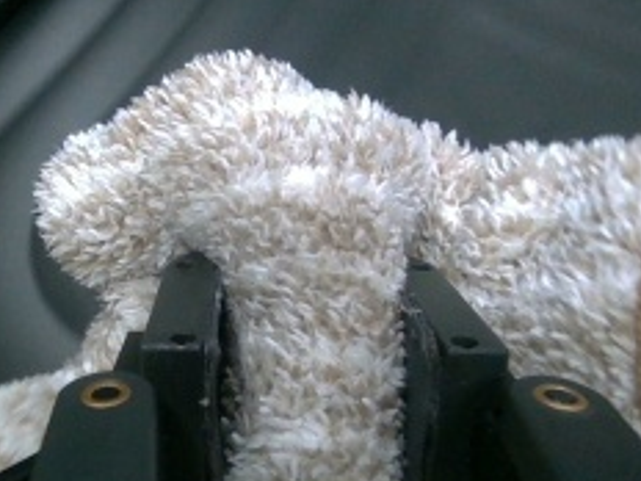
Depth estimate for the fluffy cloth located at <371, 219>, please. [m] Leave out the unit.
0.098
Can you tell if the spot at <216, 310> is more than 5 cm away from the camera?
yes
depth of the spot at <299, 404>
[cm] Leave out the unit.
8.7
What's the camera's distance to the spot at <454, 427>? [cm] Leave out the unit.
8.1
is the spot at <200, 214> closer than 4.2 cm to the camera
no
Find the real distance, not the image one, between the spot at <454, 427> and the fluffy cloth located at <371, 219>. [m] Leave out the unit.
0.034
